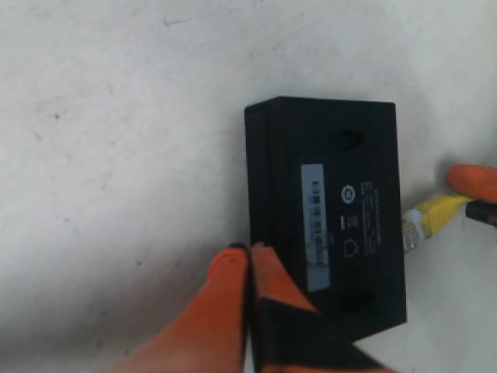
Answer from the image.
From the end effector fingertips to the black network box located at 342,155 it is 4.8 cm.
